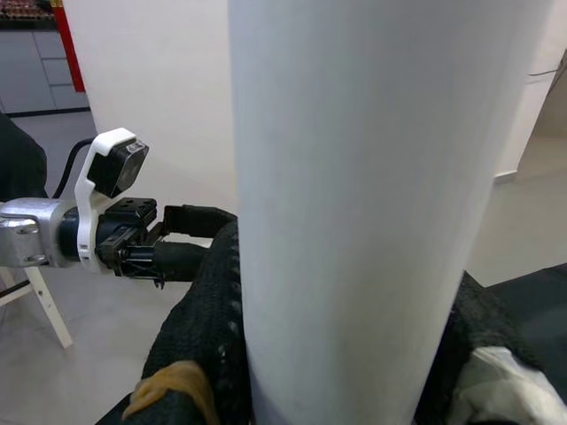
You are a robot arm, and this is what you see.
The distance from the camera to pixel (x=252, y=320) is 0.062 metres.
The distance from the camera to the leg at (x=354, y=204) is 0.055 metres.
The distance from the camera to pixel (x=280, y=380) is 0.061 metres.
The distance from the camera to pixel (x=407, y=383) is 0.064 metres.
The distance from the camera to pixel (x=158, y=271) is 0.250 metres.
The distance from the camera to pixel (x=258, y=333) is 0.061 metres.
